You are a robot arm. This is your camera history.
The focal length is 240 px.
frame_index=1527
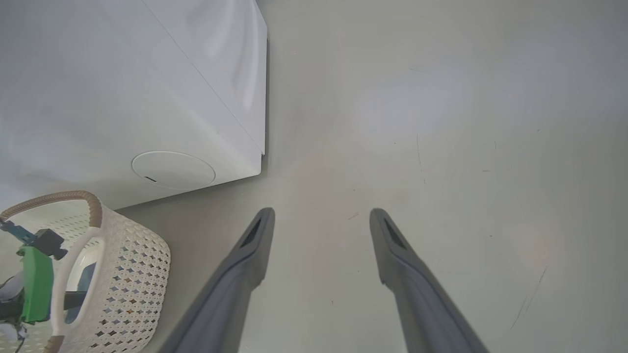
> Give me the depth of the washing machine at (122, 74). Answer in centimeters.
20.3 centimetres
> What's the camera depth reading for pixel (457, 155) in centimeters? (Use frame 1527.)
31.3 centimetres
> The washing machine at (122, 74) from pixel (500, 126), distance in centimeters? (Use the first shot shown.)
42.7 centimetres
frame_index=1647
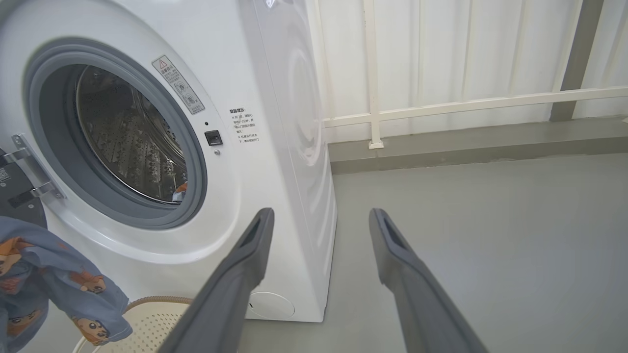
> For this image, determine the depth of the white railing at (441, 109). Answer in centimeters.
106.3 centimetres
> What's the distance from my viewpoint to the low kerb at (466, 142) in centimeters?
107.5 centimetres
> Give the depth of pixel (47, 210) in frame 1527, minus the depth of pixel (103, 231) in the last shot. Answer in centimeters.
-15.0 centimetres
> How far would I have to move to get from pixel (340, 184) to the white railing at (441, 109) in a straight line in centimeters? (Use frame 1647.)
55.8 centimetres
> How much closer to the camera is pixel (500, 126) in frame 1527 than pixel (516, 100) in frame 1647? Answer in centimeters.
68.5 centimetres
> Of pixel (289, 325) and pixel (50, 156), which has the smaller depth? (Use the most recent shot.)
pixel (50, 156)
